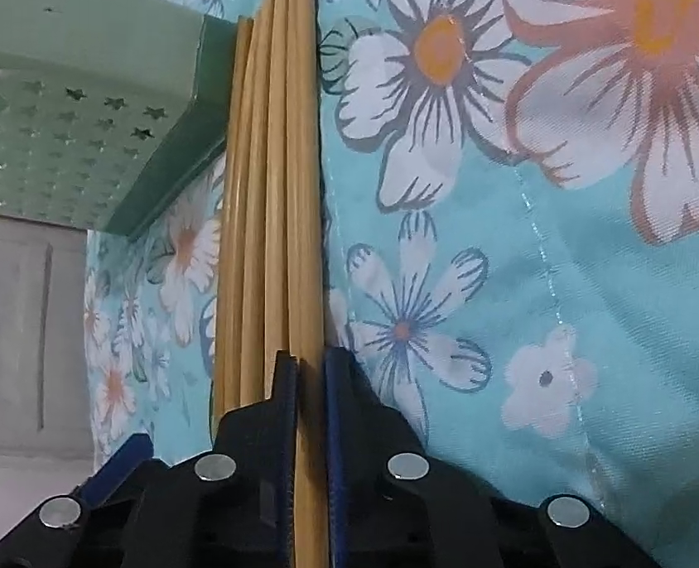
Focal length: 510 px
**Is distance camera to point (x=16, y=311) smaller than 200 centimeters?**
Yes

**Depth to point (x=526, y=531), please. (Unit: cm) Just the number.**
7.1

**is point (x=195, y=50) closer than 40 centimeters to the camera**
Yes

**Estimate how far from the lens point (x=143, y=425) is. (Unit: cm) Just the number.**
24.7

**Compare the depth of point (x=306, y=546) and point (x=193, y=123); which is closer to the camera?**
point (x=306, y=546)

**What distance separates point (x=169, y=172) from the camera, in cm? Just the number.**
22.0

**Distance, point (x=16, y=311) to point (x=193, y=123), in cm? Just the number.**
162.5

